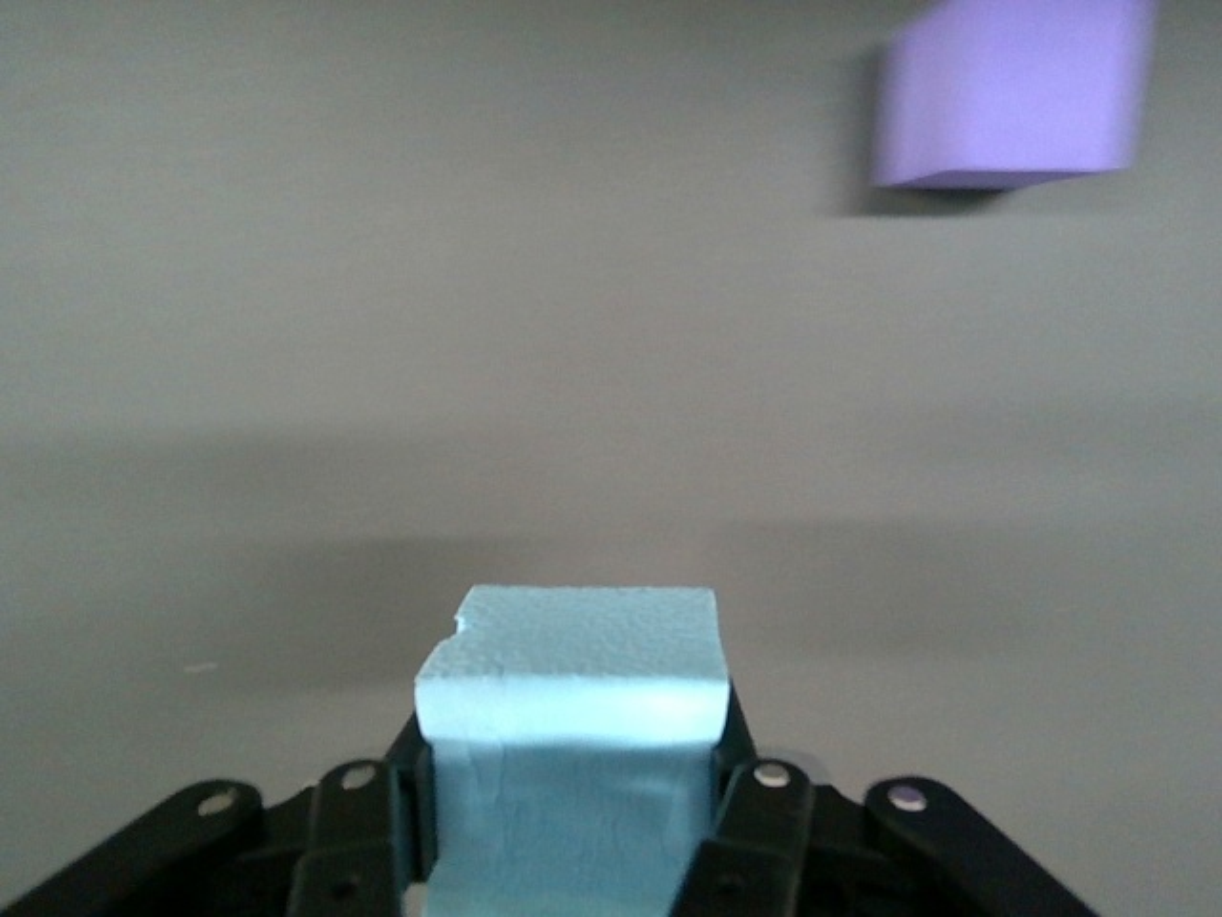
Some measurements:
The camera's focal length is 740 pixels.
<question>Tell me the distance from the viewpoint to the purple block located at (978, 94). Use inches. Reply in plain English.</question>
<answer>Roughly 10.1 in from the viewpoint.</answer>
